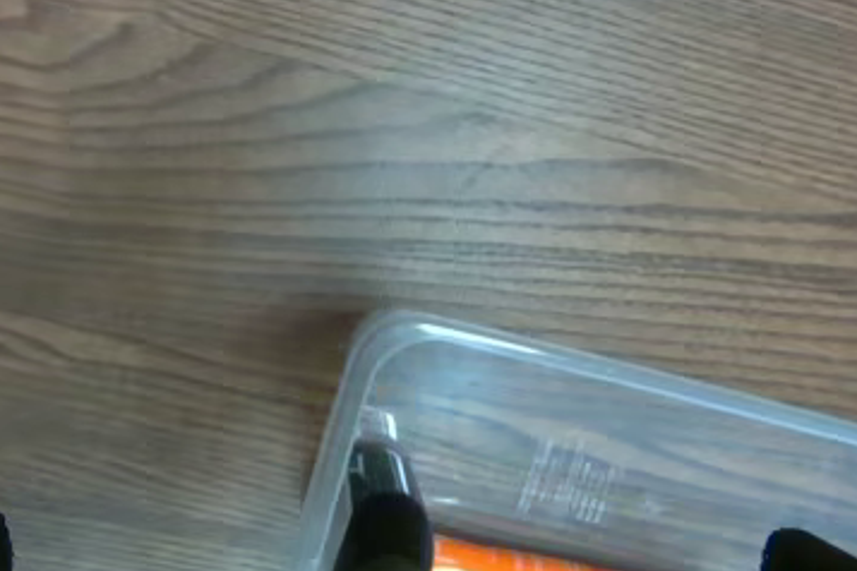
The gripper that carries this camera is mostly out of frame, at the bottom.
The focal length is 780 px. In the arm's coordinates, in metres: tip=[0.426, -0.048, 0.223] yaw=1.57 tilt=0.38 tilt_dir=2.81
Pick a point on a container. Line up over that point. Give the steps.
Container: pixel (598, 461)
Going straight down, the gripper lands at: (308, 308)
Offset right in the image ≈ 0.128 m
Offset up in the image ≈ -0.069 m
Image right, in the arm's axes = (cos(yaw), sin(yaw)) = (cos(1.57), sin(1.57)) = (0.001, 1.000)
Image up, in the arm's axes = (-sin(yaw), cos(yaw)) = (-1.000, 0.001)
Move = offset right × image right + offset up × image up = 0.128 × (0.001, 1.000) + (-0.069) × (-1.000, 0.001) = (0.069, 0.128) m
Goal = tip + move = (0.426, -0.048) + (0.069, 0.128) = (0.495, 0.080) m
Length of the move = √(0.069² + 0.128²) = 0.145 m
Lined up to begin with (within 0.02 m)? 0.145 ≥ 0.02, so no
